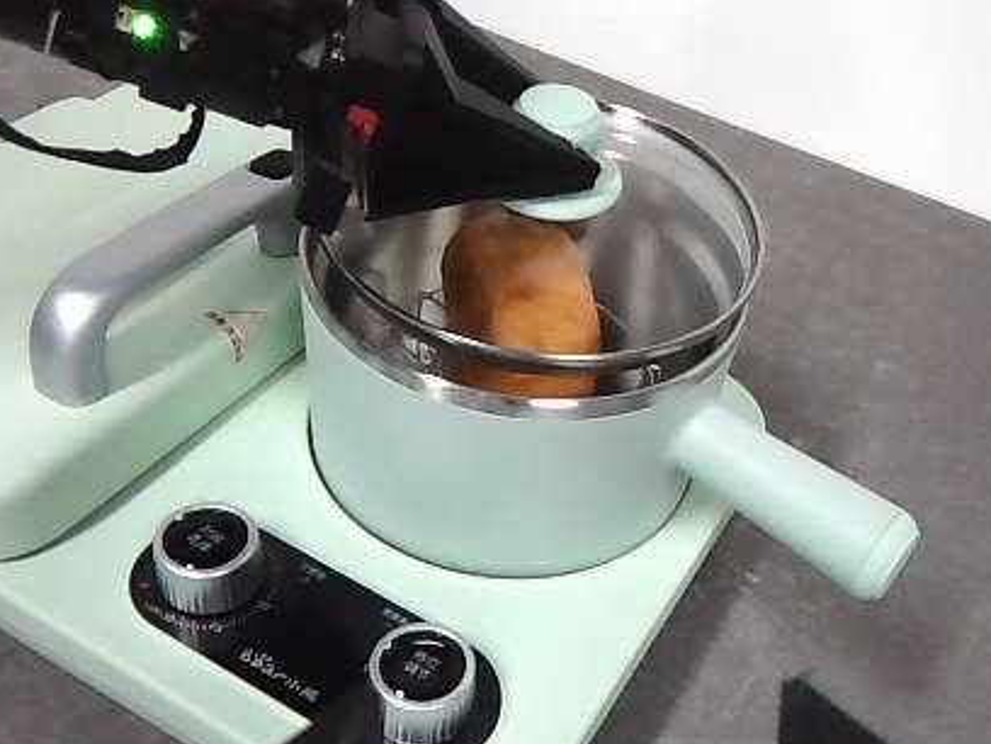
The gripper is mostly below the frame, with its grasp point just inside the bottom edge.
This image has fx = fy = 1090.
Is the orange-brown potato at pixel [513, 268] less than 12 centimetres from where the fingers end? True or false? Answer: false
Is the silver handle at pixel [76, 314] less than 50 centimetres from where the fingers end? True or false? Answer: true
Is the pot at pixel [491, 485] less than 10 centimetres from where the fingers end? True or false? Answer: false
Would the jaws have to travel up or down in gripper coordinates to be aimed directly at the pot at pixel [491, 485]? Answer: down
